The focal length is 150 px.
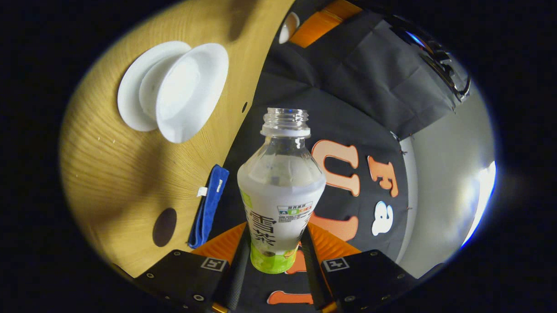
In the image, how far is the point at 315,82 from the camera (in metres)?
0.713

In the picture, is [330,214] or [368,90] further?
[368,90]

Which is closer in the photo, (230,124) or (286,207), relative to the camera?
(286,207)

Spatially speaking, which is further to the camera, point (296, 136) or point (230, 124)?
point (230, 124)

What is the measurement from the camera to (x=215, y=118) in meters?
0.290

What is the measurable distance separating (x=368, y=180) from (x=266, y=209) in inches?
32.01

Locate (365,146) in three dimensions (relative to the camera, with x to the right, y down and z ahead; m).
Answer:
(0.551, -0.074, 0.815)

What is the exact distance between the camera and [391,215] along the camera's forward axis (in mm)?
652

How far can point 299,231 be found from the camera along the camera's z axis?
0.292 ft

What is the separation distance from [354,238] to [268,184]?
0.701 m

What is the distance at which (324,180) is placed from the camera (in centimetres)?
8.2

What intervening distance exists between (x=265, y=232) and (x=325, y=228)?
0.538 metres

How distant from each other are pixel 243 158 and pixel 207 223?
0.333 meters

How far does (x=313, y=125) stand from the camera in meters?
0.716

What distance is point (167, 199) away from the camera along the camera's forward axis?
175 mm

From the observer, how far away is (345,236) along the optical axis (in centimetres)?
50.0

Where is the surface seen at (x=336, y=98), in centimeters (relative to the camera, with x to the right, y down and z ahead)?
(35.7, -40.3, 78.0)
